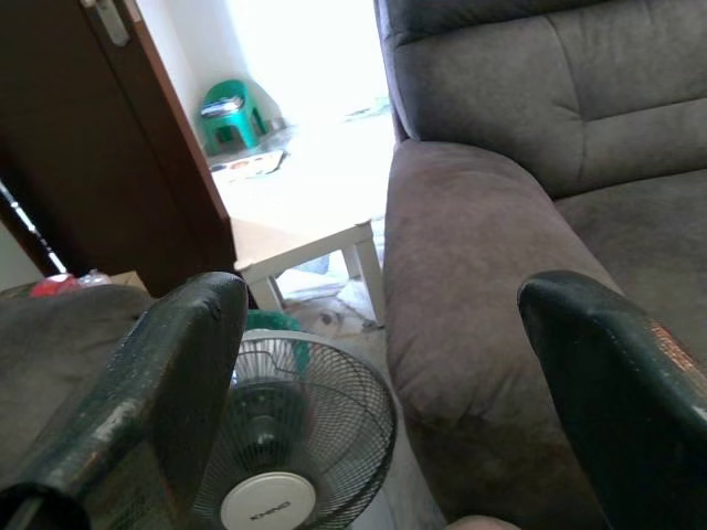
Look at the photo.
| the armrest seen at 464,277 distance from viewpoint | 46.2 cm. |
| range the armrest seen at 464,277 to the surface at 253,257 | 70.0 cm. |
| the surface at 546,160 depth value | 80.4 cm. |
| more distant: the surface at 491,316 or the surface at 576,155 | The surface at 576,155. |
